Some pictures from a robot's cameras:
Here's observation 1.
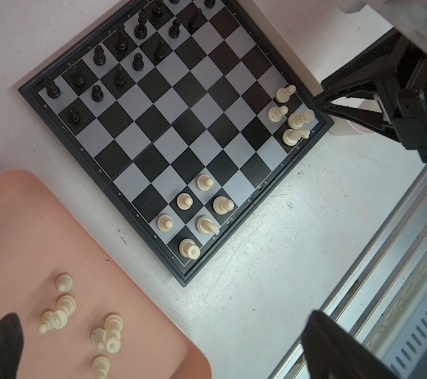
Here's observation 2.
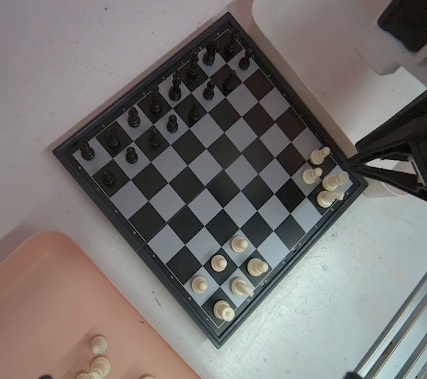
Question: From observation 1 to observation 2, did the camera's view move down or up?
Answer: up

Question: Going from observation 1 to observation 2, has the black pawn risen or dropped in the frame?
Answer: dropped

